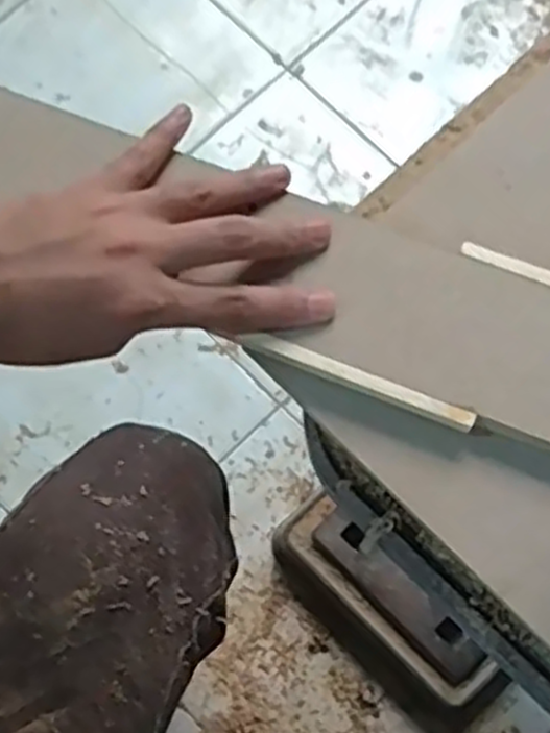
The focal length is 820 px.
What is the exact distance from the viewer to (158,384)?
92.7 cm

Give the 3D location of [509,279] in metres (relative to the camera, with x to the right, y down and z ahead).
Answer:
(0.100, -0.035, 0.363)

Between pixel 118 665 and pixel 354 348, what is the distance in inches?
10.55

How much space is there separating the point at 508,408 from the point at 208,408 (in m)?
0.594

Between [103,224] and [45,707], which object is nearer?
[103,224]

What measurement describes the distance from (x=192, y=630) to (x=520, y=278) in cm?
33.0

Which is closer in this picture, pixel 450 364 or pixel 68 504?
pixel 450 364

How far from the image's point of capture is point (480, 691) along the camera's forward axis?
779 millimetres

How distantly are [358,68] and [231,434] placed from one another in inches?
19.20

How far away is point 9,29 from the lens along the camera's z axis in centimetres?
108.9

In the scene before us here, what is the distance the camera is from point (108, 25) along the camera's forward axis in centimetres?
109.1

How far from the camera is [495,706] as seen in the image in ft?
2.636

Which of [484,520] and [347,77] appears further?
[347,77]

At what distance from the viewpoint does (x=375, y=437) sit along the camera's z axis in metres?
0.360

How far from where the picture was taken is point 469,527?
348mm

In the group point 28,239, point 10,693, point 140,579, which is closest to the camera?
point 28,239

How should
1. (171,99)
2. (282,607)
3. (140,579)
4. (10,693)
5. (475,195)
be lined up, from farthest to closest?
(171,99) > (282,607) > (140,579) > (10,693) > (475,195)

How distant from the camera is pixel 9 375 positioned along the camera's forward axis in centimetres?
92.1

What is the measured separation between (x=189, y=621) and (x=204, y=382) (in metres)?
0.409

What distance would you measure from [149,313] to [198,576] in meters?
0.280

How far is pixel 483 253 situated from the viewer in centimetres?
37.4

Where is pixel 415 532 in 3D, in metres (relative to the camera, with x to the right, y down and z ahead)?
(0.067, 0.079, 0.385)

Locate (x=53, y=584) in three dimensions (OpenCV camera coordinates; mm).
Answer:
(-139, 136, 495)
